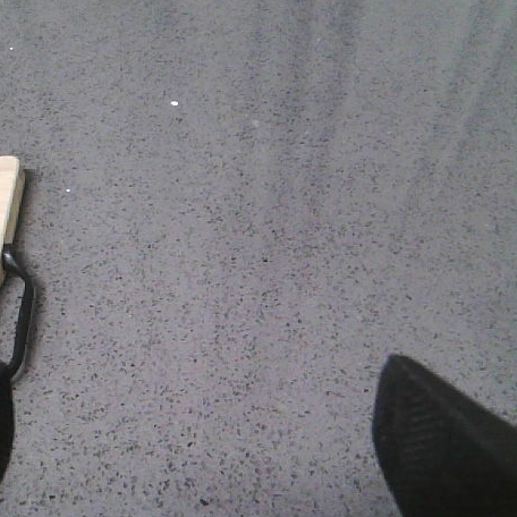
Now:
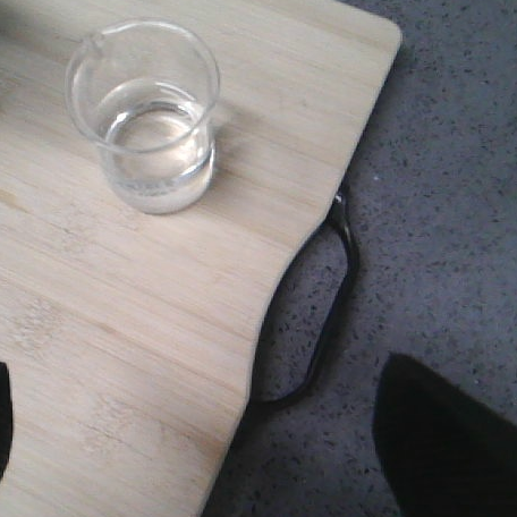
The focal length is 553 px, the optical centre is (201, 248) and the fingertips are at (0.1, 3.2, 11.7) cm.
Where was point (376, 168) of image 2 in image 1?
[34, 233]
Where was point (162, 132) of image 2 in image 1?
out of view
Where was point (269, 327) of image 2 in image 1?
out of view
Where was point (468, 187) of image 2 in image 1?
[94, 222]
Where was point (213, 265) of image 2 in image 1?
out of view
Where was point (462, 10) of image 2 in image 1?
[61, 141]
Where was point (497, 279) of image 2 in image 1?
[126, 259]
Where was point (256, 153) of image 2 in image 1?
out of view
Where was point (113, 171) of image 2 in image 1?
out of view
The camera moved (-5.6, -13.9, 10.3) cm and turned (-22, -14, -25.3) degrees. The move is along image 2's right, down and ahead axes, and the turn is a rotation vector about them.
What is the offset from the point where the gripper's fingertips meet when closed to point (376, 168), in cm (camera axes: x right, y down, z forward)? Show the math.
Same point in image 1: (34, 233)
Lens distortion: small
Without the rotation = (34, 233) rotated by (22, 14, 25.3) degrees = (234, -29)
Disparity in y = -29 - 168 = -197 px
Pixels from centre = -29 - 248 = -277 px
Depth = (focal length × move down - pixels from centre × move ahead) / disparity = (553 × (-13.9) - (-277) × 10.3) / (-197) = (-7686.7 - (-2853.1)) / (-197) = -4833.6 / (-197) = 24.5 cm
Right of the camera = (x - centre x) × depth / focal length = (376 - 201) × 24.5 / 553 = 7.8 cm
Down from the camera = (y - centre y) × depth / focal length = (168 - 248) × 24.5 / 553 = -3.5 cm
Offset = (right, down, depth) - fingertips = (7.8, -3.5, 24.5) - (0.1, 3.2, 11.7) = (7.7, -6.7, 12.8) cm
Between the fingers? no
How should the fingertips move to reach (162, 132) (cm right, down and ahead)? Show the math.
Same point in image 1: out of view, so can't triangulate
Depth ≈ 21.8 cm
Right of the camera = (x - centre x) × depth / focal length = (162 - 201) × 21.8 / 553 = -1.5 cm
Down from the camera = (y - centre y) × depth / focal length = (132 - 248) × 21.8 / 553 = -4.6 cm
Offset = (right, down, depth) - fingertips = (-1.5, -4.6, 21.8) - (0.1, 3.2, 11.7) = (-1.6, -7.8, 10.1) cm
Between the fingers? no
